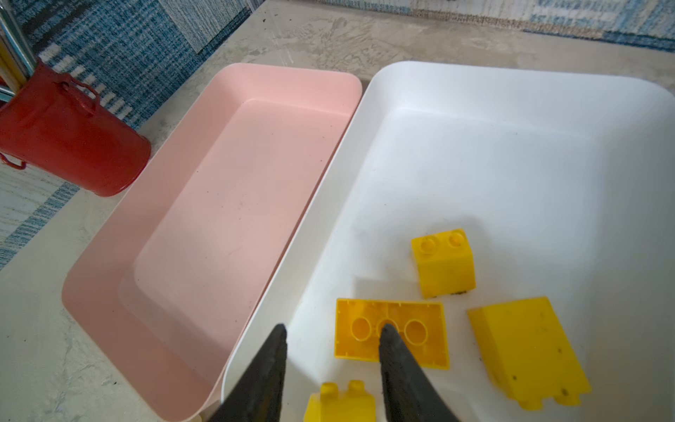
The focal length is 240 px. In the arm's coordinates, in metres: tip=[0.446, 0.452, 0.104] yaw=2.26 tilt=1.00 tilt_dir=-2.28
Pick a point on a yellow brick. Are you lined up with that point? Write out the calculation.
Yellow brick: at (339, 402)
Going straight down, the gripper lands at: (354, 346)
Error right in the image ≈ -0.008 m
Error up in the image ≈ -0.024 m
Image right, in the arm's axes = (cos(yaw), sin(yaw)) = (cos(2.26), sin(2.26)) = (-0.636, 0.772)
Image up, in the arm's axes = (-sin(yaw), cos(yaw)) = (-0.772, -0.636)
Move = error right × image right + error up × image up = -0.008 × (-0.636, 0.772) + (-0.024) × (-0.772, -0.636) = (0.024, 0.009) m
Goal = tip + move = (0.446, 0.452) + (0.024, 0.009) = (0.470, 0.461) m
Length of the move = √(0.024² + 0.009²) = 0.026 m
Lined up (within 0.02 m)? 0.026 ≥ 0.02, so no
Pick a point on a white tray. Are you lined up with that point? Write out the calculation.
White tray: at (512, 164)
Going straight down, the gripper lands at: (354, 346)
Error right in the image ≈ 0.126 m
Error up in the image ≈ 0.114 m
Image right, in the arm's axes = (cos(yaw), sin(yaw)) = (cos(2.26), sin(2.26)) = (-0.636, 0.772)
Image up, in the arm's axes = (-sin(yaw), cos(yaw)) = (-0.772, -0.636)
Move = error right × image right + error up × image up = 0.126 × (-0.636, 0.772) + 0.114 × (-0.772, -0.636) = (-0.168, 0.025) m
Goal = tip + move = (0.446, 0.452) + (-0.168, 0.025) = (0.278, 0.477) m
Length of the move = √((-0.168)² + 0.025²) = 0.170 m
Lined up (within 0.02 m)? 0.170 ≥ 0.02, so no
